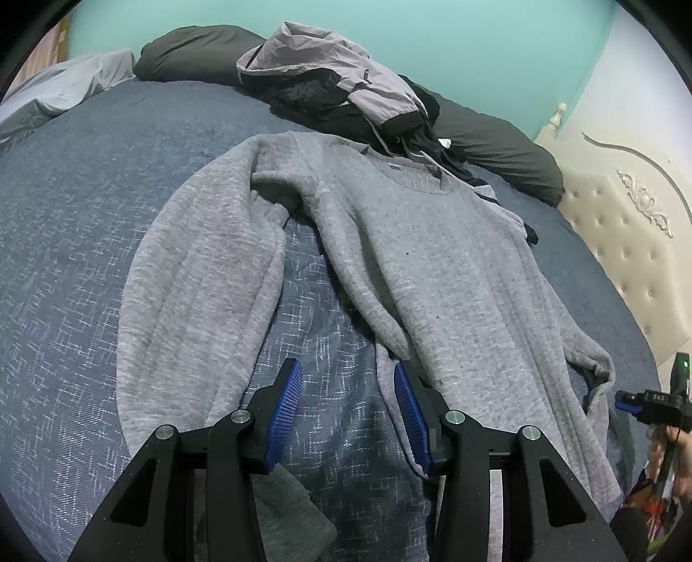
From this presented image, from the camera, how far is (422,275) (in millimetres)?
204

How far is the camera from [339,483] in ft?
0.399

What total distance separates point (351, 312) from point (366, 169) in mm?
226

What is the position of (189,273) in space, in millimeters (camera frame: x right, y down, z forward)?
(-106, -12, 156)

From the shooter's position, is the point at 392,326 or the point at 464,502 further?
the point at 392,326

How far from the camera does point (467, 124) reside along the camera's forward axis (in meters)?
0.727

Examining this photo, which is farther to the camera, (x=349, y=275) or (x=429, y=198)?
(x=429, y=198)

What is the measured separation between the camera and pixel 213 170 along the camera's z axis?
18.9 cm

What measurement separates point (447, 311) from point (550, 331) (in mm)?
197

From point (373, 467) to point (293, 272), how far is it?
158 mm

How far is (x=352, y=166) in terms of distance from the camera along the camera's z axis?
33.0cm

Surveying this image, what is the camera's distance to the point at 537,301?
287 millimetres

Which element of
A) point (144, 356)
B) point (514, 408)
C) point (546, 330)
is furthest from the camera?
point (546, 330)

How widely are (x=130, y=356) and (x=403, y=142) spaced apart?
0.556 m

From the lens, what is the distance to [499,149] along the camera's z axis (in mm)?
760

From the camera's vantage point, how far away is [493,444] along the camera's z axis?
0.209 ft

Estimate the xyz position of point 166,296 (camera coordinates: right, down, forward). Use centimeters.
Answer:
(-11.1, 0.3, 13.6)
